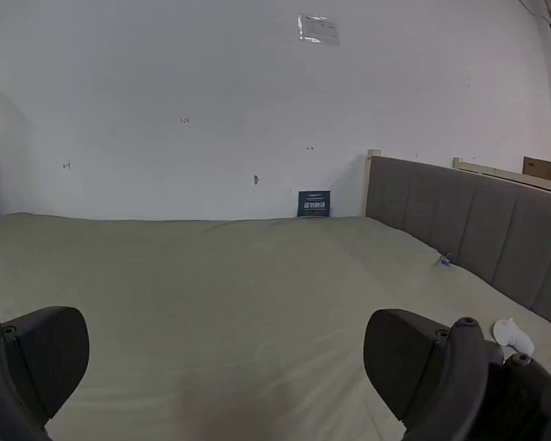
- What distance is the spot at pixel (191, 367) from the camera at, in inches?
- I'd say 14.4 inches.
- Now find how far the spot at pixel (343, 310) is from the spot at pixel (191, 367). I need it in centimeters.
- They're about 34.8 centimeters apart.
